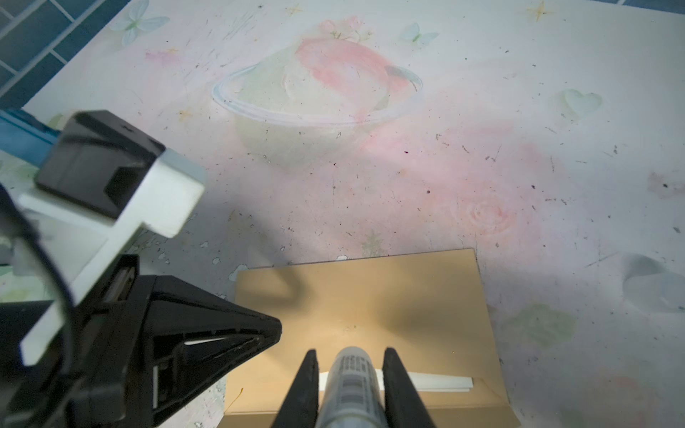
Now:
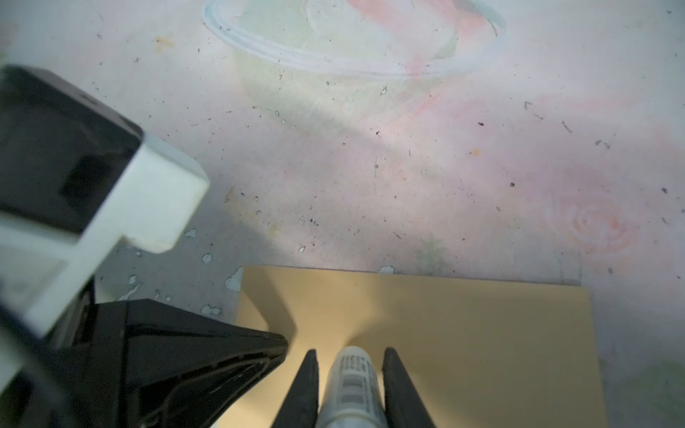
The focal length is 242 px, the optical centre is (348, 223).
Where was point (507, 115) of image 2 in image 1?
[424, 145]
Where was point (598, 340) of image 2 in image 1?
[489, 294]
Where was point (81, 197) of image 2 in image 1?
moved
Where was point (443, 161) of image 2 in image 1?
[380, 179]
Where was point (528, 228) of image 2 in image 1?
[439, 221]
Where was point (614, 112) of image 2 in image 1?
[498, 136]
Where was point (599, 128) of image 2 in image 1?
[487, 148]
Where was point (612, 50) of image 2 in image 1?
[495, 94]
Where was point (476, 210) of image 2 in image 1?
[403, 211]
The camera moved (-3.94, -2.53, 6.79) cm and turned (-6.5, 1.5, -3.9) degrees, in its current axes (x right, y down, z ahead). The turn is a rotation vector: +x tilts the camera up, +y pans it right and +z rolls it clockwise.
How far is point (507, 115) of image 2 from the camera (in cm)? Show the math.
Same point in image 1: (424, 145)
Lens distortion: small
With the camera's turn undone = (424, 145) rotated by (6.5, -1.5, 3.9) degrees = (426, 120)
Parallax in x = 426 - 507 = -81 px
Pixels from centre = 426 - 348 = 78 px
Depth = (focal length * move right - pixels from centre * move ahead) / parallax = (242 * (-3.94) - 78 * 6.79) / (-81) = (-953.48 - 529.62) / (-81) = -1483.1 / (-81) = 18.3 cm
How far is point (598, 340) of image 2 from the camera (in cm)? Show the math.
Same point in image 1: (489, 294)
Lens distortion: small, but non-square pixels can throw off triangulation
Depth: about 14.4 cm
